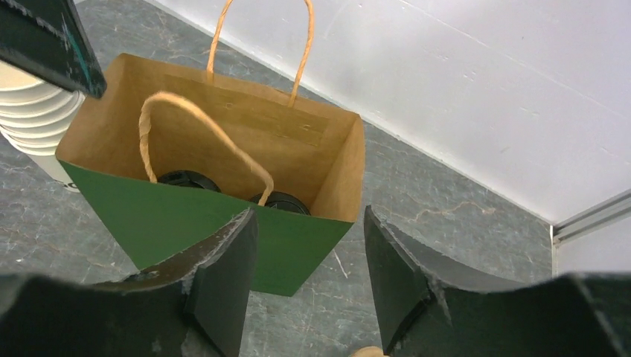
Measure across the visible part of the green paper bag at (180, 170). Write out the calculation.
Actual size ≈ 21.2 cm
Edges: (58, 146), (359, 206)
Apparent size = √((359 − 58)² + (206 − 146)²) = 307 px
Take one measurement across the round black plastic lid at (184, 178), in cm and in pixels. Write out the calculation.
Actual size ≈ 5.7 cm
Edges: (163, 175), (214, 183)
Apparent size = √((214 − 163)² + (183 − 175)²) = 52 px
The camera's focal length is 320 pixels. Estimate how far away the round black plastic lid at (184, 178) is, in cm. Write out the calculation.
Depth = focal length × actual size ÷ apparent size = 320 × 5.7 ÷ 52 = 35.1 cm
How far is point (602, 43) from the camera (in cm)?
45.0
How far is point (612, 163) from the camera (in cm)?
55.0
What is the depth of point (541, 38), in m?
0.478
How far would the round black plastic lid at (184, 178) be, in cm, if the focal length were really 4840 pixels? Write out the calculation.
Depth = focal length × actual size ÷ apparent size = 4840 × 5.7 ÷ 52 = 530.5 cm
